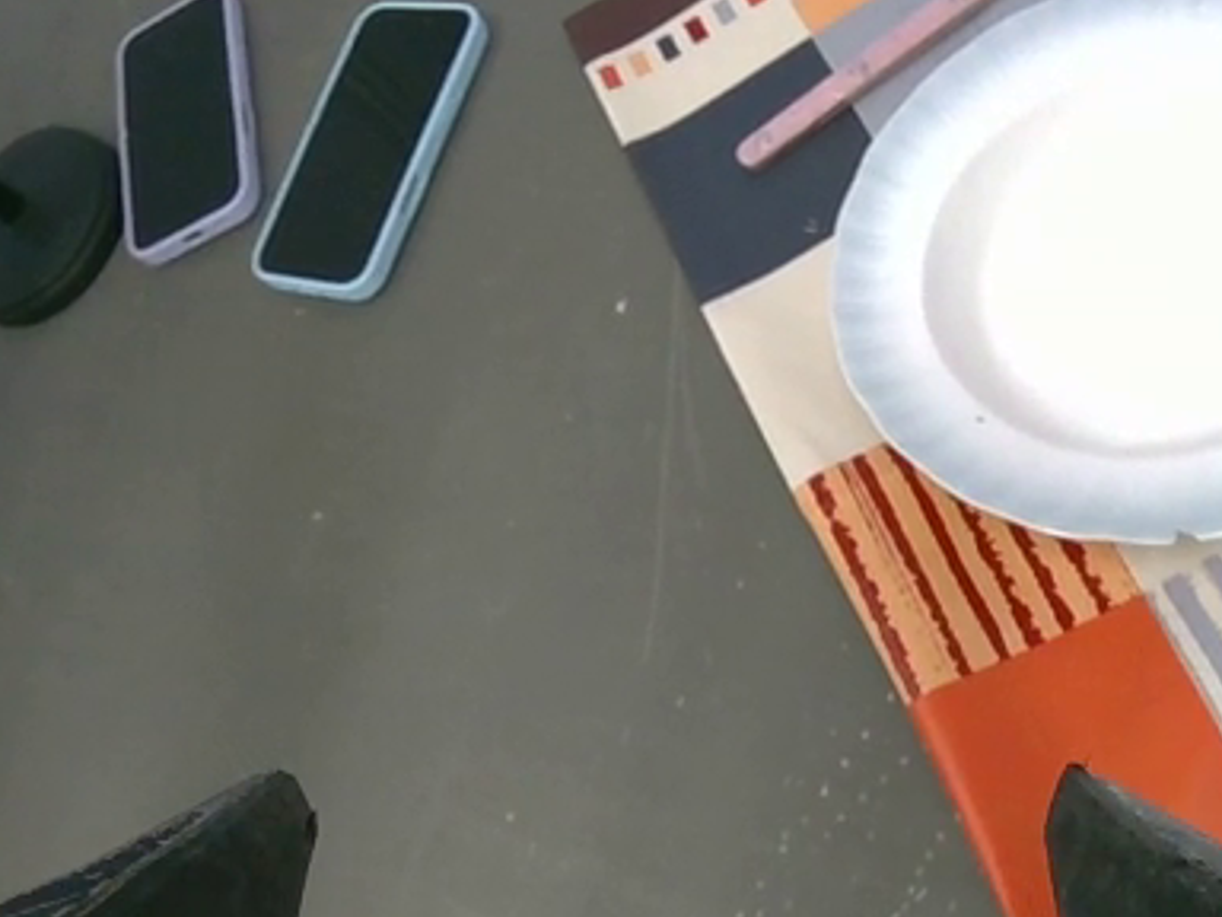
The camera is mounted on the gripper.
* **the white plate or the black disc at pixel x=27, y=269 farther away:** black disc
* **camera range to the light blue case (cm):** 56
* **the phone at pixel x=361, y=173 estimated length (cm):** 16
* **the black disc at pixel x=27, y=269 to the light blue case at pixel x=361, y=288 dist (cm):** 21
